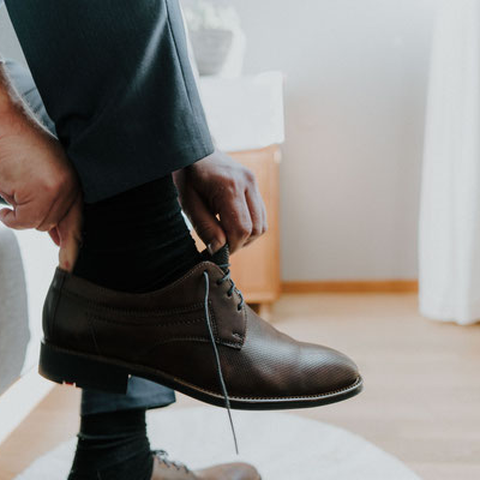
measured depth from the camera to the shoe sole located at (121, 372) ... 0.640 m
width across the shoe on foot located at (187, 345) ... 0.125 m
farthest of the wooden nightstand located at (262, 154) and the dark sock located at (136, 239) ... The wooden nightstand
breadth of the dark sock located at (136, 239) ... 0.092 m
